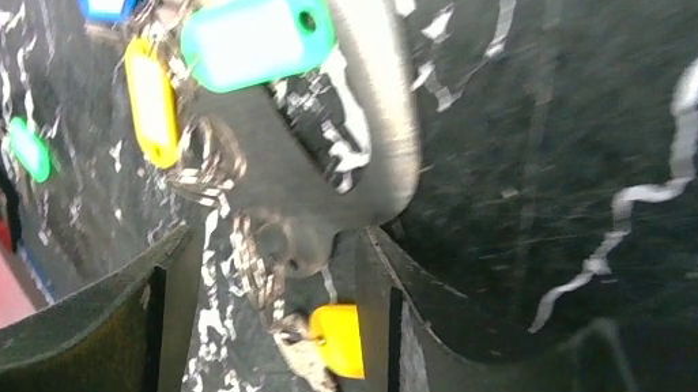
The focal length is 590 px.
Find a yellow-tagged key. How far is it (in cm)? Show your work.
Pixel: (150, 90)
Edges: (143, 39), (162, 168)
Apparent size = √((162 − 143)² + (168 − 39)²) = 130 px
Actual size ≈ 4.8 cm
Depth = focal length × actual size ÷ apparent size = 590 × 4.8 ÷ 130 = 21.8 cm
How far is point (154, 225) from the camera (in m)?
0.25
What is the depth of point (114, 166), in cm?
26.1
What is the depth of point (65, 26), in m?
0.25
